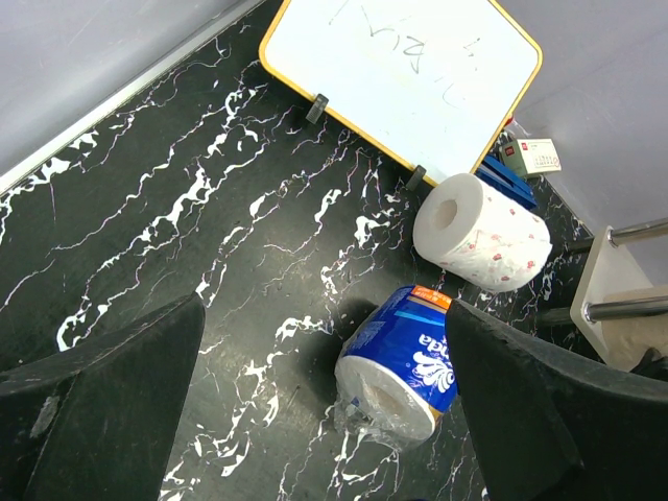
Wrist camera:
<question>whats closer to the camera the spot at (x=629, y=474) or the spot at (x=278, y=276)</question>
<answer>The spot at (x=629, y=474)</answer>
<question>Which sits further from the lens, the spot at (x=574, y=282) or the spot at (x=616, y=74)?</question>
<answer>The spot at (x=574, y=282)</answer>
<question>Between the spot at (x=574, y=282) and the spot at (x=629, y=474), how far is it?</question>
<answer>711 mm</answer>
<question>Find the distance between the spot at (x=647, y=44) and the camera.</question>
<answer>525 mm</answer>
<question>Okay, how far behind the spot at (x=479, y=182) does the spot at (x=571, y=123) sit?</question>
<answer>206 mm</answer>
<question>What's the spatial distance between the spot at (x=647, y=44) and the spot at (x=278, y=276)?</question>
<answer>562 mm</answer>
